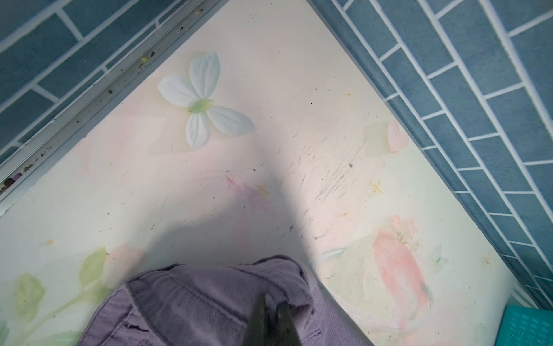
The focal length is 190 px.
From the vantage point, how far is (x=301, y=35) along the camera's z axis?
0.291 meters

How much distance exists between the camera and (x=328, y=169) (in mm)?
298

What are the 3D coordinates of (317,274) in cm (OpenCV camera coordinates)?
(7.1, 12.1, 28.7)

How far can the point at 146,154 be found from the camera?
0.222m

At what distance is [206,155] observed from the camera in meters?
0.242

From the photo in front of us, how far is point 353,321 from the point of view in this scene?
1.000 ft

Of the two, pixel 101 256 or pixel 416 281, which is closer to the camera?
pixel 101 256

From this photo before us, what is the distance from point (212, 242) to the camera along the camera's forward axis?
0.792 ft

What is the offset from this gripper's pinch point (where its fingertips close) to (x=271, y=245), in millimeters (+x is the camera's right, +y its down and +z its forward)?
(3, 23, 171)

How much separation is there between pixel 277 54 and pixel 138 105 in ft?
0.633

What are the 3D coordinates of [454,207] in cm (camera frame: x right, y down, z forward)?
(37.8, 3.8, 39.5)

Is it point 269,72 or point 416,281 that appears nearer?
point 269,72

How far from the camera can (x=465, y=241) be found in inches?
15.88

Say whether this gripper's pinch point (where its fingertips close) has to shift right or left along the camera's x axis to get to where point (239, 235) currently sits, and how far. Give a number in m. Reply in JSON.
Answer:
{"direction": "left", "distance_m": 0.038}

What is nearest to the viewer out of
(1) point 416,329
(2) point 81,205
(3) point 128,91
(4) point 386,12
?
(2) point 81,205

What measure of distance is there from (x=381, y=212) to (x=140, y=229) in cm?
35.4

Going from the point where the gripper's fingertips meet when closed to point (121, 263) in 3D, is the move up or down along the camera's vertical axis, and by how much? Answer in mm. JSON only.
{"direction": "down", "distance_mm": 26}

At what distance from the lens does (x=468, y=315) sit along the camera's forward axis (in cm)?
40.3

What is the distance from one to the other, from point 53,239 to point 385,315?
18.25 inches

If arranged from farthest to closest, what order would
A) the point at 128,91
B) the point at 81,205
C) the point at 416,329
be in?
the point at 416,329 > the point at 128,91 > the point at 81,205

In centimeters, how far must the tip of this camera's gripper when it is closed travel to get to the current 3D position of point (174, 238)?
17.4

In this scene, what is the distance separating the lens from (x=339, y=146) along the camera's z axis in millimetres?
306

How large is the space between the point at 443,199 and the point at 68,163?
0.586m

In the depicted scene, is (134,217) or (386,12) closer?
(134,217)

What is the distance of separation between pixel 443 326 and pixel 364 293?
0.712ft

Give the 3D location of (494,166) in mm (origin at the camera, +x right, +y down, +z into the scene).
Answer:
(360, -32, 309)

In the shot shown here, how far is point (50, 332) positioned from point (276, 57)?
0.393 meters
